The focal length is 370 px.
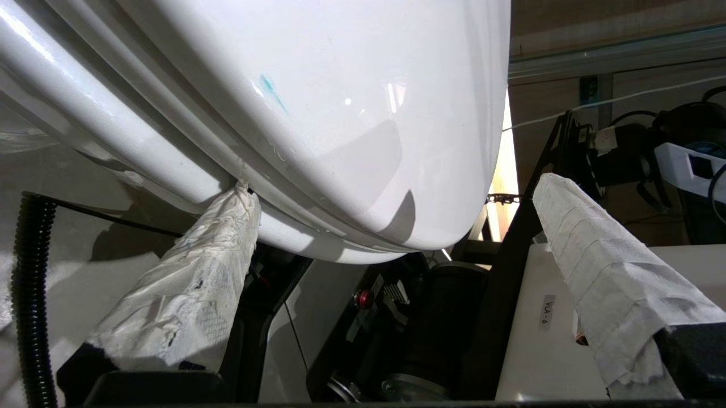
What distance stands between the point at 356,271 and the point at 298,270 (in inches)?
3.84

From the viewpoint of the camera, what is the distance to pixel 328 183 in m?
0.12

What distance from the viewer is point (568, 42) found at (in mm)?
961

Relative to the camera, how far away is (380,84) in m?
0.14

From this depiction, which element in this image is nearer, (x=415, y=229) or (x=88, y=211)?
(x=415, y=229)

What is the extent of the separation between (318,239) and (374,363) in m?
0.48

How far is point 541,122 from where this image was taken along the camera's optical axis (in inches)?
42.58

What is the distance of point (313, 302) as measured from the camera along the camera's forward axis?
40.9 cm

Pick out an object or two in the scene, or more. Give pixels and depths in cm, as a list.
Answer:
- lid (341,113): 11.9 cm

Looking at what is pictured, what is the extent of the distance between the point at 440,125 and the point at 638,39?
100.4 centimetres

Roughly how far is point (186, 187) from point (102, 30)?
4.6cm

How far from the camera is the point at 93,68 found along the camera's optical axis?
8.7cm

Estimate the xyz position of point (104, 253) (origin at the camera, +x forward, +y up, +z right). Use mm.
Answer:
(454, -54, -324)

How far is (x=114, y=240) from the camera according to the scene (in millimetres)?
463

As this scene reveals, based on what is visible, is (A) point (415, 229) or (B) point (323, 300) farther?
(B) point (323, 300)

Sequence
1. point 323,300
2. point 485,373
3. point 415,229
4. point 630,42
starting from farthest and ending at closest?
1. point 630,42
2. point 323,300
3. point 485,373
4. point 415,229

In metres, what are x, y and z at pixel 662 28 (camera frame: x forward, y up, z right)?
(0.853, 0.422, 0.692)

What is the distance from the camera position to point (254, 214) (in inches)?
4.59
